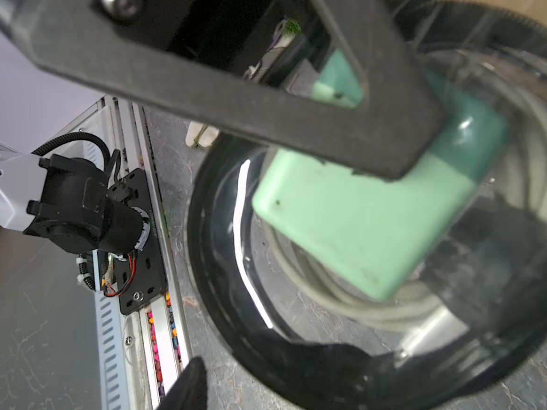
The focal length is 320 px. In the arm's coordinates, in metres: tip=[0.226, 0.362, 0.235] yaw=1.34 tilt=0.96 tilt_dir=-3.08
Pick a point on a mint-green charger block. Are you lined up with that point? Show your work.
Mint-green charger block: pixel (355, 226)
Where the gripper would land if it went straight down: (369, 363)
Gap right in the picture ≈ 0.033 m, ignoring height (the point only appears left of the landing spot because of the viewpoint)
Gap up in the picture ≈ 0.029 m
Picture right, in the arm's axes = (cos(yaw), sin(yaw)) = (cos(1.34), sin(1.34)) = (0.229, 0.973)
Picture up, in the arm's axes = (-sin(yaw), cos(yaw)) = (-0.973, 0.229)
Move = gap right × picture right + gap up × picture up = 0.033 × (0.229, 0.973) + 0.029 × (-0.973, 0.229) = (-0.021, 0.039) m
New position = tip + move = (0.226, 0.362) + (-0.021, 0.039) = (0.205, 0.401) m
Distance to move = √((-0.021)² + 0.039²) = 0.044 m
Lined up (within 0.02 m)? 0.044 ≥ 0.02, so no
